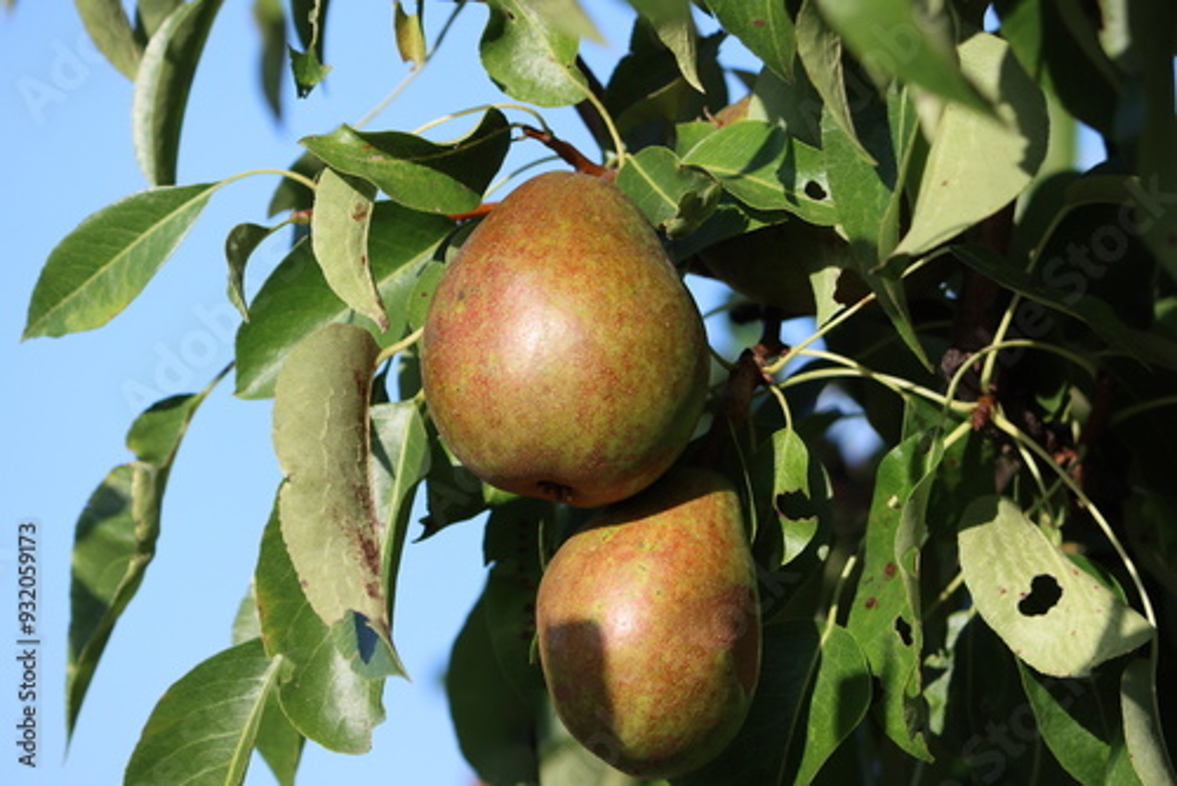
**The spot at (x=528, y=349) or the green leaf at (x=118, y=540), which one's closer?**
The spot at (x=528, y=349)

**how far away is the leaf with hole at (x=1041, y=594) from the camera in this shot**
23.5 inches

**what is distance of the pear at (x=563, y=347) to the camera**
21.3 inches

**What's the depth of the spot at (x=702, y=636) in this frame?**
22.0 inches

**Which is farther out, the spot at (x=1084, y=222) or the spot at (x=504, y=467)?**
The spot at (x=1084, y=222)

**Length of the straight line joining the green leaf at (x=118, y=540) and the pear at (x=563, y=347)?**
8.8 inches

